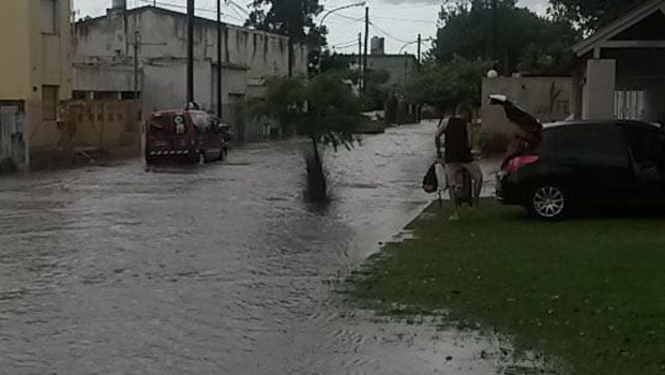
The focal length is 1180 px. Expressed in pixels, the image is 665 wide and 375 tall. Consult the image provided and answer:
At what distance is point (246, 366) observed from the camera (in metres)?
8.59

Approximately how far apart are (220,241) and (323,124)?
21.8 ft

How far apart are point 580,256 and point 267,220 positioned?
711cm

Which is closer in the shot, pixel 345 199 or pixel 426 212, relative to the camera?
pixel 426 212

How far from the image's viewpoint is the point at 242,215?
65.5 ft

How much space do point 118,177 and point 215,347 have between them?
22.1 metres

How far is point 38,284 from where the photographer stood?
12395 millimetres

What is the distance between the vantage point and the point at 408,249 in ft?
48.1

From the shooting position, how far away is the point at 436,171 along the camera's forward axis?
65.1 ft

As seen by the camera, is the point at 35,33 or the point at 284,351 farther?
the point at 35,33

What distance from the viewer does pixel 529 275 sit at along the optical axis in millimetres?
12004

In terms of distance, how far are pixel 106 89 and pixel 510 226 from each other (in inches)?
1666

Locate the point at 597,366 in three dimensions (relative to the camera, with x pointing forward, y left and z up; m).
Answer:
(8.11, -1.82, -1.23)

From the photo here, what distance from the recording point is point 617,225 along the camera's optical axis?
54.5 ft

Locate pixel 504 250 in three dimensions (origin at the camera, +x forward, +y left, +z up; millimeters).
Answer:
(14109, -2059, -748)

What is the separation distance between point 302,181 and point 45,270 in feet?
47.7

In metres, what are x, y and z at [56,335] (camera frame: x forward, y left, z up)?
(9.64, 2.27, -1.22)

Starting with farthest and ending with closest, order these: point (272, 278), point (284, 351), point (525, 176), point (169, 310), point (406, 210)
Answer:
1. point (406, 210)
2. point (525, 176)
3. point (272, 278)
4. point (169, 310)
5. point (284, 351)

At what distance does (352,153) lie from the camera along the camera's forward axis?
139 ft

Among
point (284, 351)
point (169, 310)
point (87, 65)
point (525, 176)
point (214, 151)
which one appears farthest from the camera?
point (87, 65)

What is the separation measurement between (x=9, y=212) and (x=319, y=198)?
5966 mm

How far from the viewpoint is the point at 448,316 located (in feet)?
33.5

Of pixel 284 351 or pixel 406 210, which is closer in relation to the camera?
pixel 284 351
